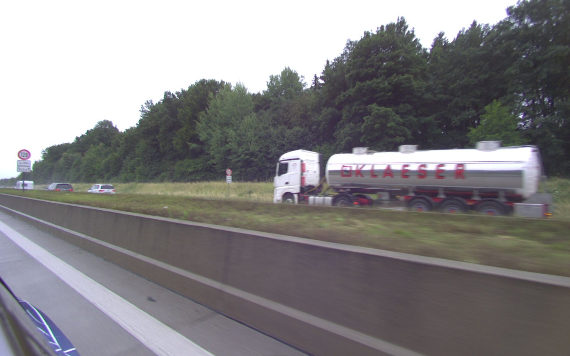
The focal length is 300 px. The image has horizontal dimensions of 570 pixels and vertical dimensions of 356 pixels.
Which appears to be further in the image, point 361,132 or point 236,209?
point 361,132

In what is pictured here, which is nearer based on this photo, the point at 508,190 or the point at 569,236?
the point at 569,236

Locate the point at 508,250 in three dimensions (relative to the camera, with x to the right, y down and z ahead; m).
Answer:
(1.91, 0.60, 2.48)

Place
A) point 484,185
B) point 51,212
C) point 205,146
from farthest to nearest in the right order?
point 205,146
point 484,185
point 51,212

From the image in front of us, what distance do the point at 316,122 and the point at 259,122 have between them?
1218 centimetres

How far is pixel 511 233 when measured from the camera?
310cm

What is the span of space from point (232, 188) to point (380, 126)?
21548 mm

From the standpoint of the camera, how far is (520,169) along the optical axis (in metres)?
11.2

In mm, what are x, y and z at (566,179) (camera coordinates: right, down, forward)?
(10038, 78, 10385)

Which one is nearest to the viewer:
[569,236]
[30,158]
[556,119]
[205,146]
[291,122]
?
[569,236]

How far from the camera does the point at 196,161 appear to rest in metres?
69.5

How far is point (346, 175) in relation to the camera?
59.7 feet

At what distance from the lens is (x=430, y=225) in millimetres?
3764

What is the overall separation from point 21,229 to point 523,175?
17.8 meters

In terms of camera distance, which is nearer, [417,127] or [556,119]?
[556,119]

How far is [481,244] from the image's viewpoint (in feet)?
8.65

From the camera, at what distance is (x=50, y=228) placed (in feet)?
29.5

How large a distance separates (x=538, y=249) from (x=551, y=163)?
1130cm

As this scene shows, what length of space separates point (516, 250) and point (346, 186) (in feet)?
47.8

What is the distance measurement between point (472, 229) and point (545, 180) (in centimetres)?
1049

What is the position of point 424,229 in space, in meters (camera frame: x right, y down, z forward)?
(1.74, 0.61, 3.59)

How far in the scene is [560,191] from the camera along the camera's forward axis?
10553 millimetres

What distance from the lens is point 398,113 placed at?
132ft
